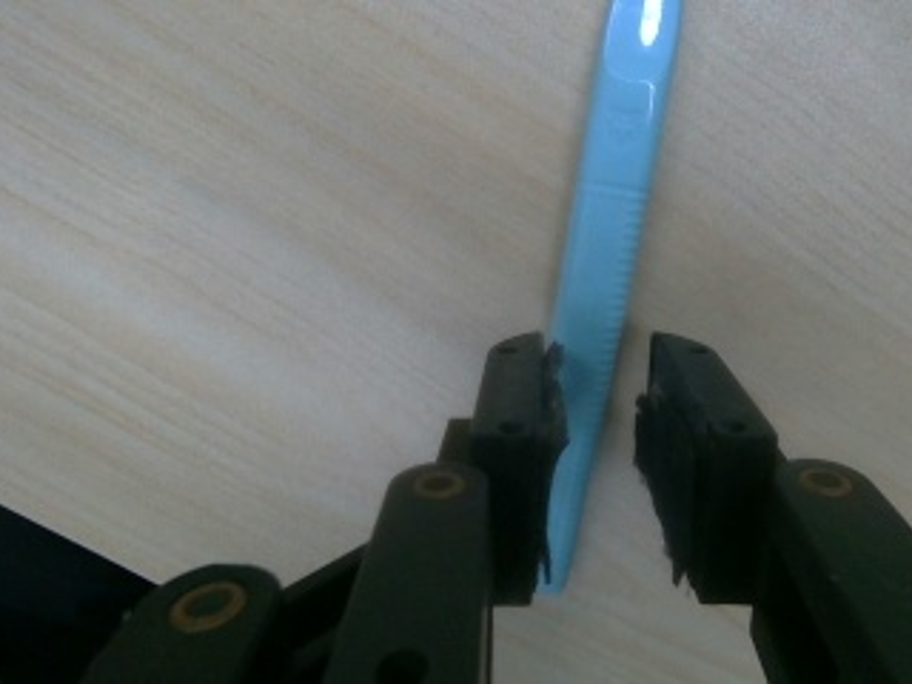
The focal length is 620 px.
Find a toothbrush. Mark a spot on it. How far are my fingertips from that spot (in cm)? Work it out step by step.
Where the fingertips would meet: at (589, 377), depth: about 11.2 cm
Toothbrush: at (608, 257), depth: about 11.6 cm
Ahead = object depth - fingertip depth = 11.6 - 11.2 = 0.4 cm
Right of the fingertips: about 0.4 cm
Down from the fingertips: about -2.2 cm
Total distance = sqrt(ahead^2 + right^2 + down^2) = sqrt(0.4^2 + 0.4^2 + (-2.2)^2) = 2.3 cm
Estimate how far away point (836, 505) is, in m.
0.064
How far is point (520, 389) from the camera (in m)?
0.083
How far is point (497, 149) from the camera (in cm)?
11.6
